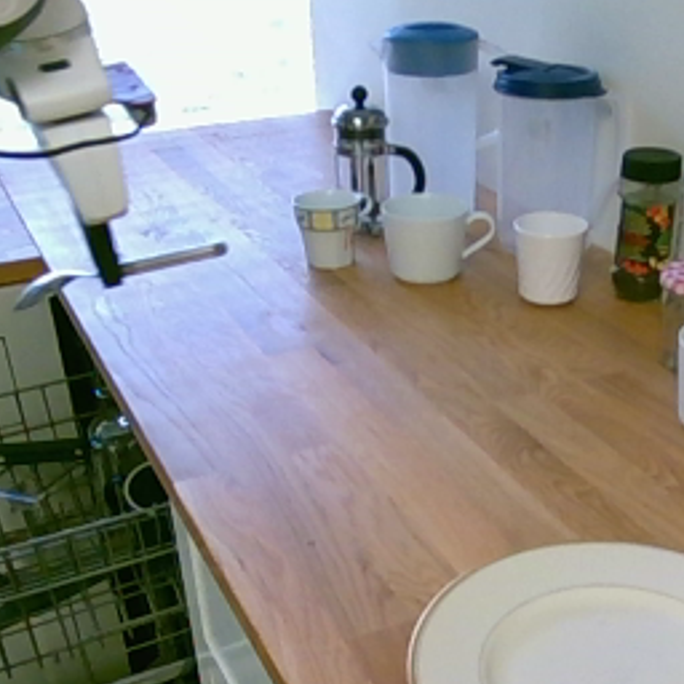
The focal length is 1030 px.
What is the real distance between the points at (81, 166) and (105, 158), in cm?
1.9
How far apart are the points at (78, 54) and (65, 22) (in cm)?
2.3
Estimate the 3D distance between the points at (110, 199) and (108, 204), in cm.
0.5
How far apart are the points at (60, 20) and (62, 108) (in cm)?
7.0
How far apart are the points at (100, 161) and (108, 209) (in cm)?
3.7
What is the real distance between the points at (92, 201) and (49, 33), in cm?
12.0
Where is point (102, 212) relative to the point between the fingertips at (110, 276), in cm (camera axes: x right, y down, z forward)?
4.0, -2.0, -13.9
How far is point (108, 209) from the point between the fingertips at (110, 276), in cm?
14.7
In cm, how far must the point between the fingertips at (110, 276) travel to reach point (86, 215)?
14.7
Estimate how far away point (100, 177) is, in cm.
77.7
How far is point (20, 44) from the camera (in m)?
0.752
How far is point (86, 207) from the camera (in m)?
0.784
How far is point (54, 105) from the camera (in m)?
0.744
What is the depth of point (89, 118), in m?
0.765
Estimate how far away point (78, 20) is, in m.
0.770
